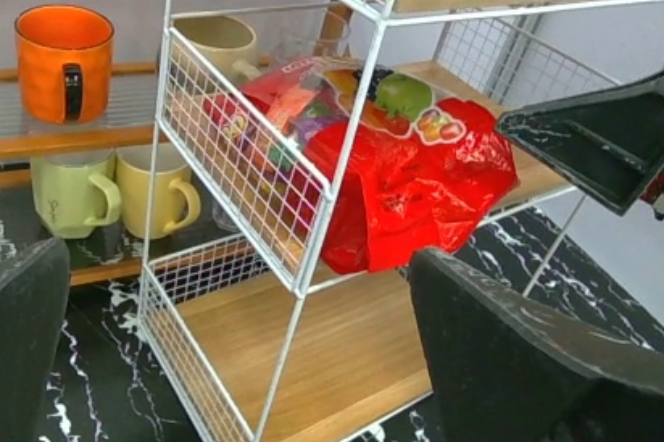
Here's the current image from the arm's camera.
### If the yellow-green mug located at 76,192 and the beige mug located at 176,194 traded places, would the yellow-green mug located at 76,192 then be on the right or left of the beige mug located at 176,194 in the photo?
right

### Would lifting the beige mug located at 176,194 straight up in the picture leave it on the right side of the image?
no

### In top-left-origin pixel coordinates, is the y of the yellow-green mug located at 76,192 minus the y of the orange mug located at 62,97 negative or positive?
positive

